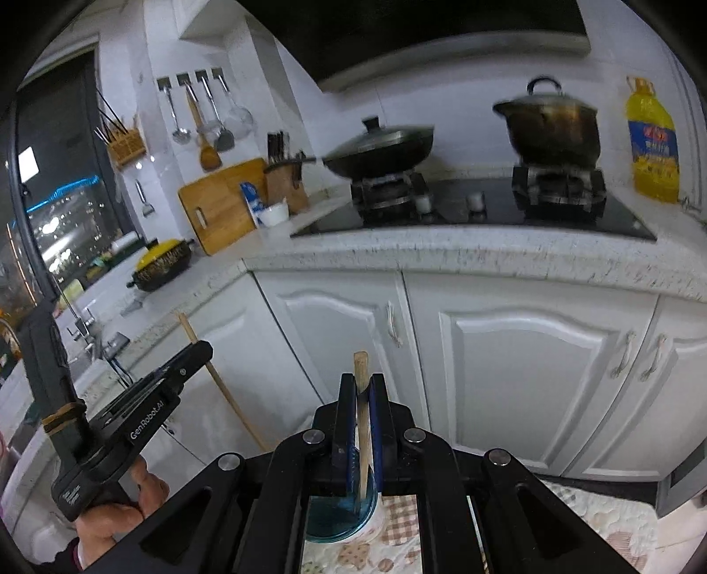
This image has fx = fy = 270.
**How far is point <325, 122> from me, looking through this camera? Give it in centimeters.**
88.0 cm, roughly.

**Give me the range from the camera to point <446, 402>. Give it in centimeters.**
Estimated at 60.0 cm.

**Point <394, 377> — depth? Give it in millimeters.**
The depth is 651 mm.

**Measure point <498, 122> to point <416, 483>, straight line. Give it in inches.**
About 36.1 in, straight-line.

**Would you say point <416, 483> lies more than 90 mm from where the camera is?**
No

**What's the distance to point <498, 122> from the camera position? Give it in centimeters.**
Close to 59.1 cm.

